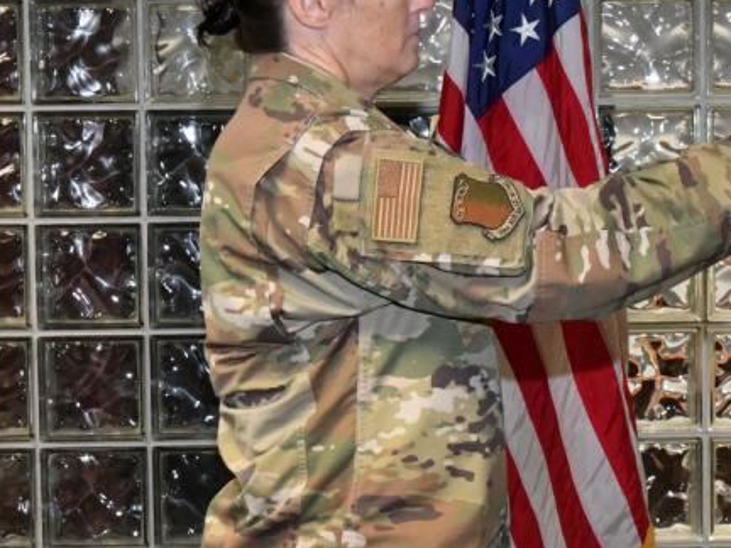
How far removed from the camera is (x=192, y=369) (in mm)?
3451

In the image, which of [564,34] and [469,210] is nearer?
[469,210]

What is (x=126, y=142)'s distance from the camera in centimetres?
345

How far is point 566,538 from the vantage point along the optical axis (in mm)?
2705

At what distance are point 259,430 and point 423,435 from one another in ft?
0.56

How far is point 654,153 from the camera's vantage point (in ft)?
11.0

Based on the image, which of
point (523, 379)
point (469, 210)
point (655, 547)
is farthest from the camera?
point (655, 547)

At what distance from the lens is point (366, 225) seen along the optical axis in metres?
1.72

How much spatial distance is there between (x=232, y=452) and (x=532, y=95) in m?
1.03

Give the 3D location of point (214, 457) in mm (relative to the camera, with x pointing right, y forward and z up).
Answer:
(-296, 3468, -361)

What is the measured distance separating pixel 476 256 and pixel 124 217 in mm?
1820

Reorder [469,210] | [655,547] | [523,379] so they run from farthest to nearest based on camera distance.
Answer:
[655,547] → [523,379] → [469,210]

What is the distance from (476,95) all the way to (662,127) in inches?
31.6

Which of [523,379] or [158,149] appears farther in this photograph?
[158,149]

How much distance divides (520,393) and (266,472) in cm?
89

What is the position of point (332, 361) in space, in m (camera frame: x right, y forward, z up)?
(-0.03, 1.82, -0.09)

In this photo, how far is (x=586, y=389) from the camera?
2.69m

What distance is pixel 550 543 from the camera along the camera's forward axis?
2686mm

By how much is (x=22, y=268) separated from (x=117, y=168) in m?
0.27

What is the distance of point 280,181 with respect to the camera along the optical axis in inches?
70.2

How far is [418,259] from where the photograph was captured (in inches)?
67.5

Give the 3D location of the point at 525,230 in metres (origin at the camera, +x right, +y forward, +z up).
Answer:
(0.16, 1.75, 0.04)
